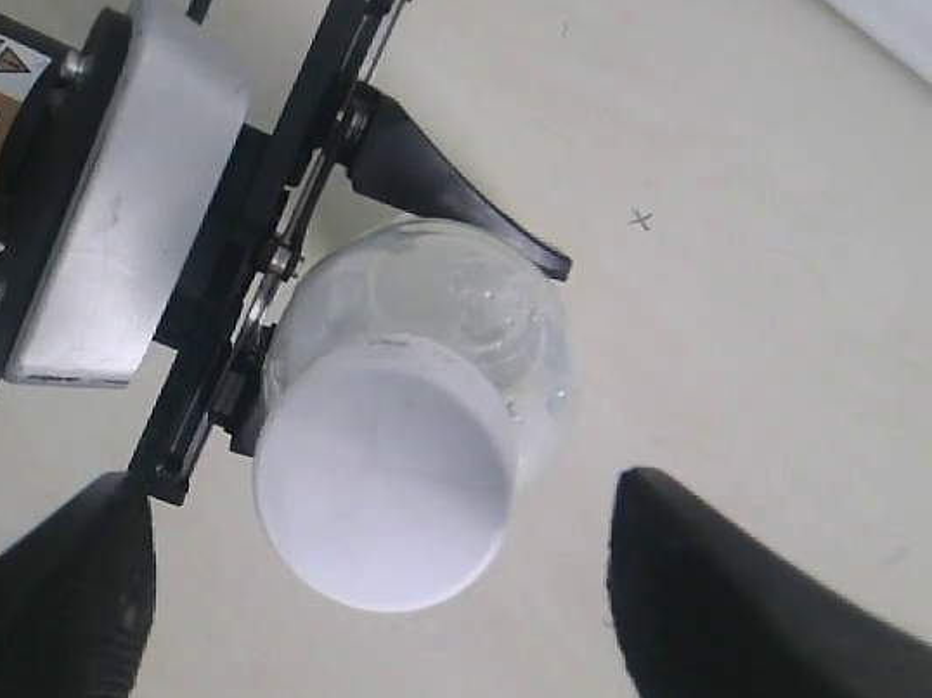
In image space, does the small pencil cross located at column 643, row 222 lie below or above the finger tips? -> The small pencil cross located at column 643, row 222 appears above the finger tips in the camera image.
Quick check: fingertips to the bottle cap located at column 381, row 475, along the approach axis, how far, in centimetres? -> About 0.8cm, forward only.
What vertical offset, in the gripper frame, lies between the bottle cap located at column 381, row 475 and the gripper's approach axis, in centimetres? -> About 0.5cm up.
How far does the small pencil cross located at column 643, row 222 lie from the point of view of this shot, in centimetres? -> The small pencil cross located at column 643, row 222 sits about 33.7cm away.
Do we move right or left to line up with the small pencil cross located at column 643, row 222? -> Right, judging by the image.
